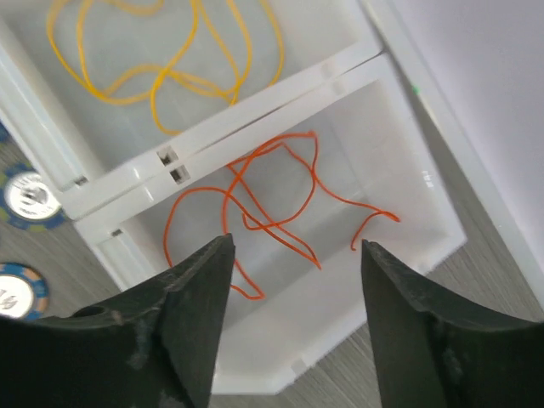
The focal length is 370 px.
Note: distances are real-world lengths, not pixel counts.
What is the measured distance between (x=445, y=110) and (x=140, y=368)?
324 mm

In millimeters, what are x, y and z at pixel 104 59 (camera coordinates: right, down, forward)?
(-98, -86, 225)

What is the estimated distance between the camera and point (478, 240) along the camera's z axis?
1.041 ft

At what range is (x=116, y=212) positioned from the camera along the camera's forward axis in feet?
0.586

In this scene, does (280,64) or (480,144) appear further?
(480,144)

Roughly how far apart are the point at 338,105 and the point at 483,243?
19.4 centimetres

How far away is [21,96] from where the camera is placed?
18.0 cm

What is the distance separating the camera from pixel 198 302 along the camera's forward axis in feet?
0.338

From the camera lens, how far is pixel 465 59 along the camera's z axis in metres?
0.277

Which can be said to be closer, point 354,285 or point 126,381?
point 126,381

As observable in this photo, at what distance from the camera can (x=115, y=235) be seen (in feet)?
0.619

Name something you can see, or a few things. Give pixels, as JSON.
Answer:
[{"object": "orange cable", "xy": [280, 200]}]

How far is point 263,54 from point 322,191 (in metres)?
0.103

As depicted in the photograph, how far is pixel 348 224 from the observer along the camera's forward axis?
0.274 metres

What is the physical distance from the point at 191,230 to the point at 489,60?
0.249 metres

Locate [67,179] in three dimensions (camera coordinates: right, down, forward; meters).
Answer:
(-0.101, -0.012, 0.190)

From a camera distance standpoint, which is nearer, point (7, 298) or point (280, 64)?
point (7, 298)

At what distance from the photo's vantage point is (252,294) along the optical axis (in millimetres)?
256
